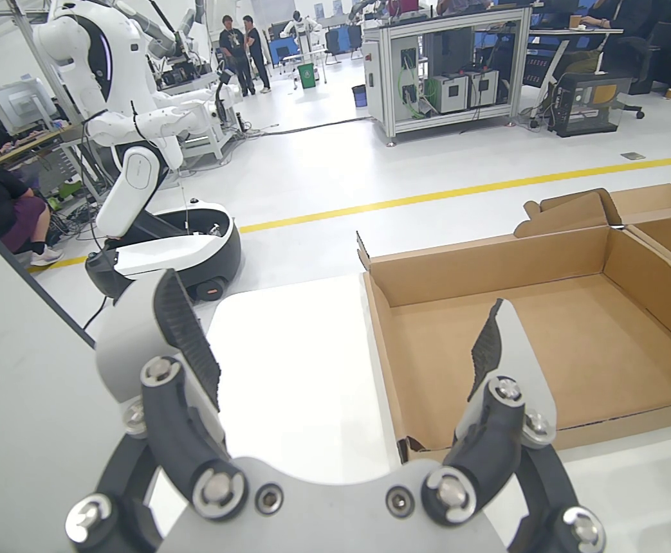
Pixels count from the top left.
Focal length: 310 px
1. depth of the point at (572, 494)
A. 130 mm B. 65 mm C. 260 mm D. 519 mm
B
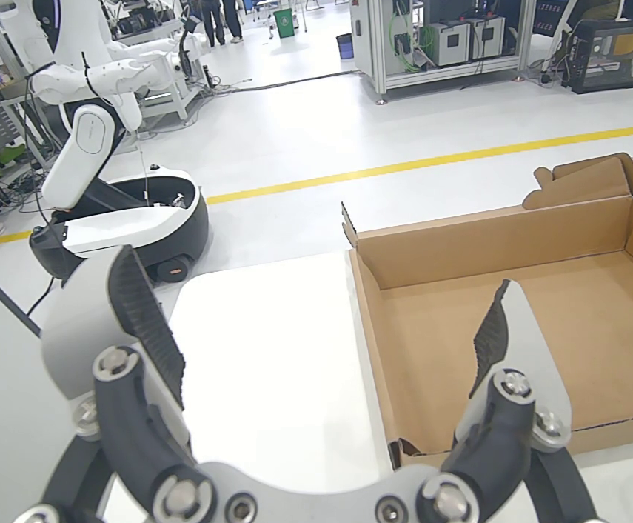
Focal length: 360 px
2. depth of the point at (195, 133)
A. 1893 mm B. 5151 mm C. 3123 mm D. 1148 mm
C
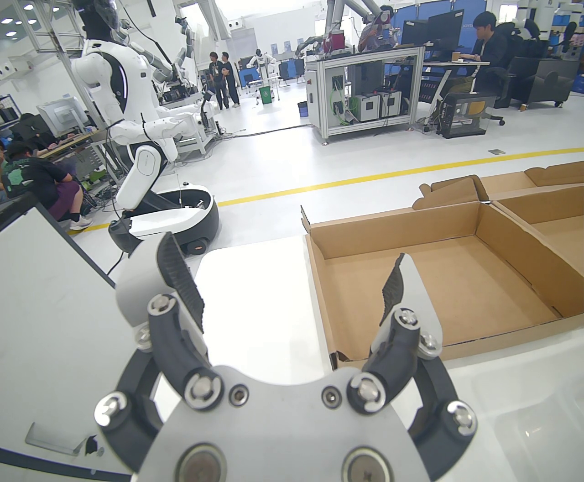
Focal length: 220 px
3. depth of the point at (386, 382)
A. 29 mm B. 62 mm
B
